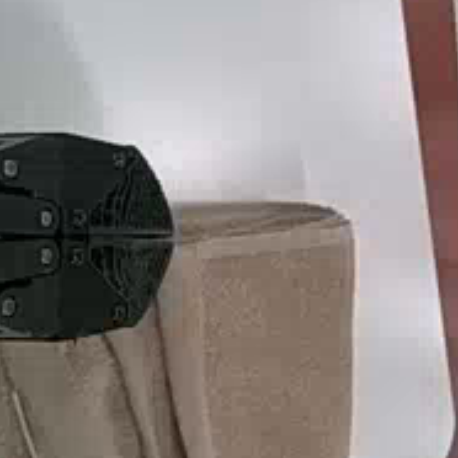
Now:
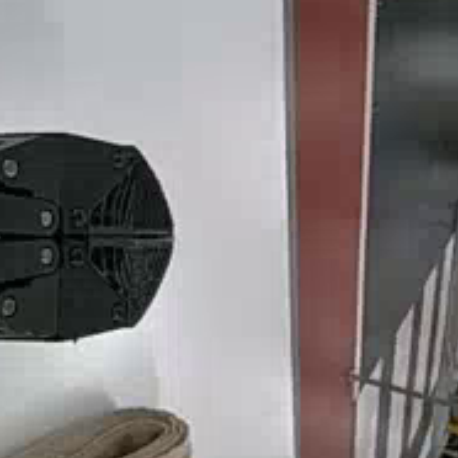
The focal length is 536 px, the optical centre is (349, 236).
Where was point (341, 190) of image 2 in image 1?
[436, 74]
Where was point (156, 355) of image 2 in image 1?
[284, 128]
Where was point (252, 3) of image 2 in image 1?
out of view
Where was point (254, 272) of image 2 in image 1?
[373, 54]
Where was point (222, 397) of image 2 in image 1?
[358, 196]
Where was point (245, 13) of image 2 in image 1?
out of view
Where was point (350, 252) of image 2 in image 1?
[454, 140]
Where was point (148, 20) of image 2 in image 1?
out of view
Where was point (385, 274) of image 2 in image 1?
out of view
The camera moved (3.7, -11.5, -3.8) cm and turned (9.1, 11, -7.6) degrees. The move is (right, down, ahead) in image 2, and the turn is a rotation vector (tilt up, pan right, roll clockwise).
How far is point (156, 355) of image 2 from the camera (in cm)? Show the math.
In image 1: (284, 128)
Lens distortion: small
With the camera's turn undone = (284, 128) rotated by (-9.1, -11, 7.6) degrees = (188, 197)
Parallax in y = 197 - 355 = -158 px
Pixels from centre = 197 - 236 = -39 px
Depth = (focal length * move down - pixels from centre * move ahead) / parallax = (536 * (-11.5) - (-39) * (-3.8)) / (-158) = (-6164 - 148.2) / (-158) = -6312.2 / (-158) = 40.0 cm
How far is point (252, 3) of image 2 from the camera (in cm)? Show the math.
In image 1: out of view, so can't triangulate
Depth ≈ 41.3 cm
